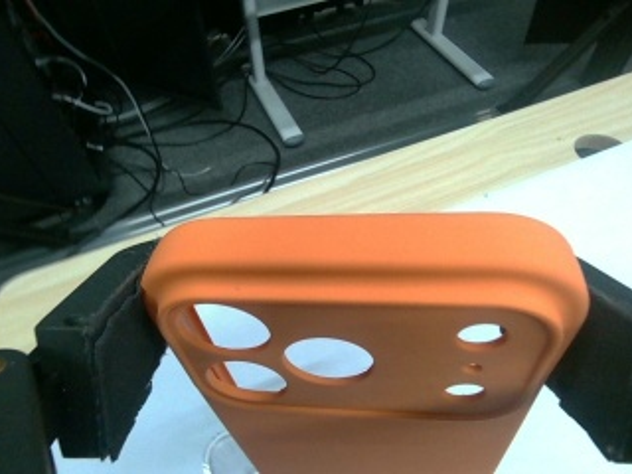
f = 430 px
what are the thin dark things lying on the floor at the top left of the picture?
loose cables

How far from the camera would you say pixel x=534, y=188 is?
358mm.

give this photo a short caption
gripper holding an orange phone case

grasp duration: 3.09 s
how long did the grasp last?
the grasp lasted 3.09 seconds.

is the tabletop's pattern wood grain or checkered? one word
woodgrain

